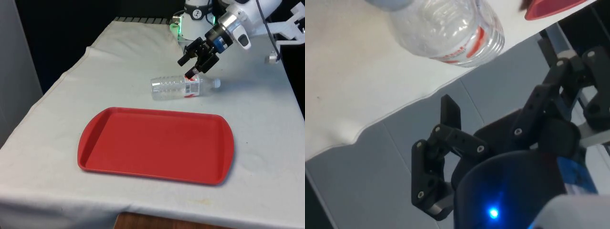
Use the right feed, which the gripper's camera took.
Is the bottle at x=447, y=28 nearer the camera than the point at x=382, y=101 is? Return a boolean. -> true
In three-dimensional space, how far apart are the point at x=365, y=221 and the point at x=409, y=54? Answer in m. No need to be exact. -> 0.90 m
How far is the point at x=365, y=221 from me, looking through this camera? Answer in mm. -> 1094 mm
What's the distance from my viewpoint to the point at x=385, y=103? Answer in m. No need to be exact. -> 0.56 m
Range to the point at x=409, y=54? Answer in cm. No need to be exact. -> 37 cm
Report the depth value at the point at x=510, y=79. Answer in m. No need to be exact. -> 1.15 m
